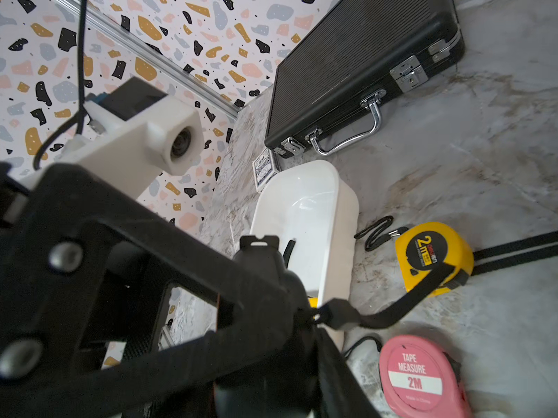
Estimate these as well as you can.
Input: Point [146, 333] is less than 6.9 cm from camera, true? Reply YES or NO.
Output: NO
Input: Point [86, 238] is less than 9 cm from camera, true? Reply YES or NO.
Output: YES
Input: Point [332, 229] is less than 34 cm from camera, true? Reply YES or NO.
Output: YES
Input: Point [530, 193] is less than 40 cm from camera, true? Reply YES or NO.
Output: YES
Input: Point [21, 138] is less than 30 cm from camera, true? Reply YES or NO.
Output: NO
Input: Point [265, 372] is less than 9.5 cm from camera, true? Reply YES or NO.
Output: YES
